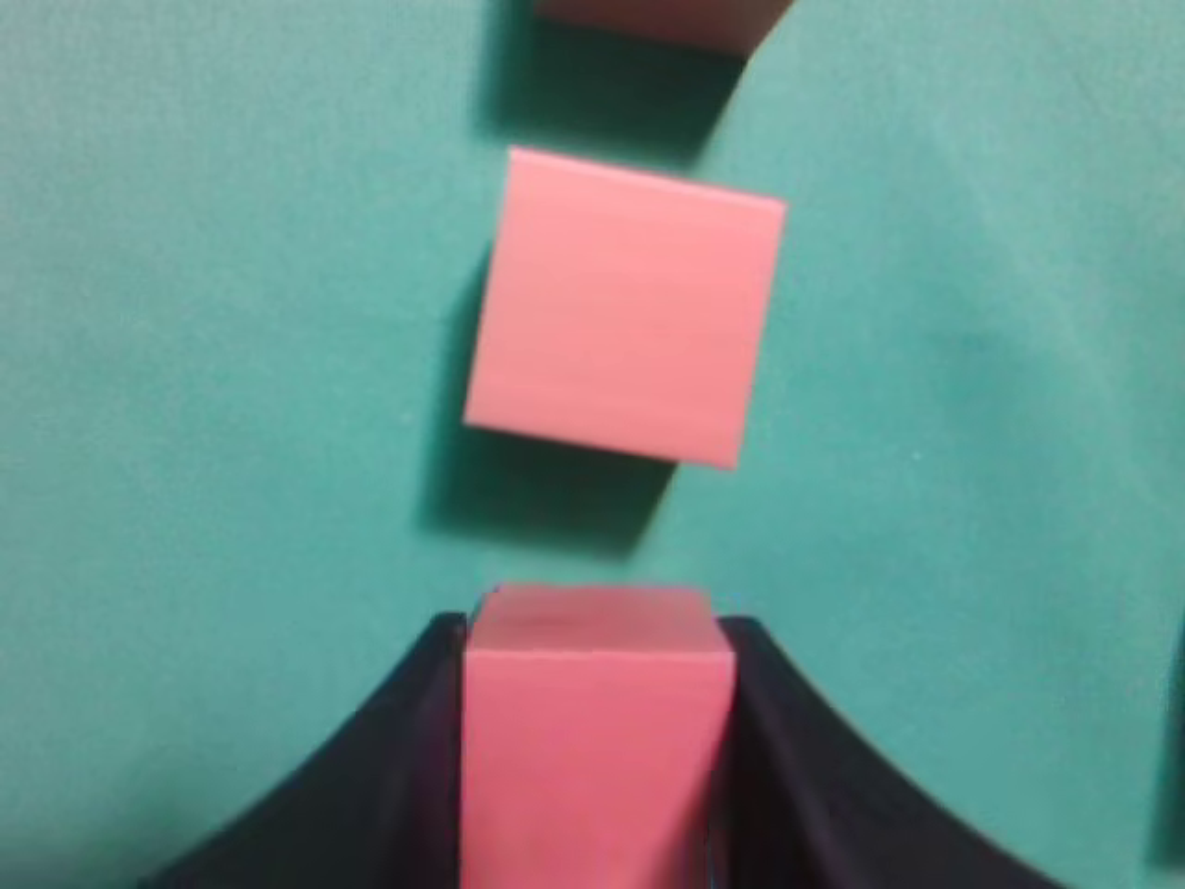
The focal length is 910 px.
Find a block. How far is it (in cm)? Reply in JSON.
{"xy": [623, 310], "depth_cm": 9.8}
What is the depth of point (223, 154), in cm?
12.1
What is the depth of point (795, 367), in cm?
12.9
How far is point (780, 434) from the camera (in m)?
0.129
